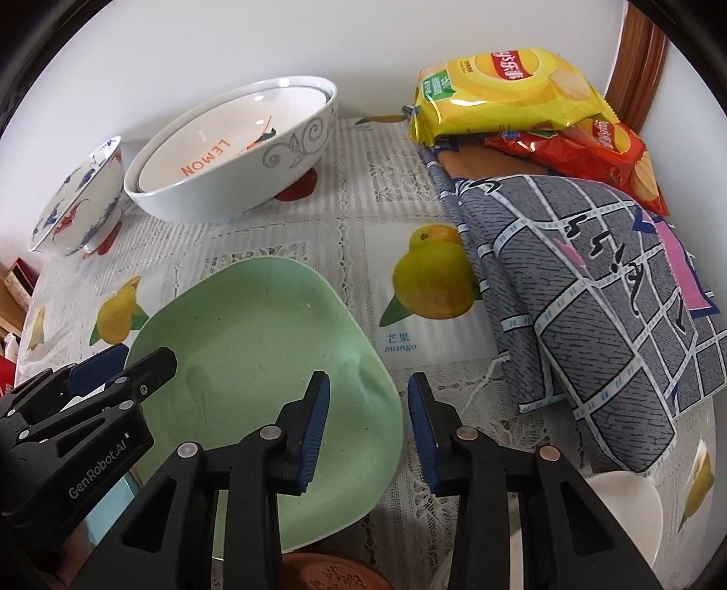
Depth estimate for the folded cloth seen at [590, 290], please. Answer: ~9.4 centimeters.
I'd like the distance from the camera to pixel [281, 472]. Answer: ~6.2 centimeters.
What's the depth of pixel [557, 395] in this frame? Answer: ~11.2 centimeters.
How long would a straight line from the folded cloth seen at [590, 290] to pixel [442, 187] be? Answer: ~13.9 centimeters.
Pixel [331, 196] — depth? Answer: ~20.4 centimeters.
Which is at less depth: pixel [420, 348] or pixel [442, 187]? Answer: Pixel [420, 348].
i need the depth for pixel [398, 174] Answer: ~21.3 centimeters.
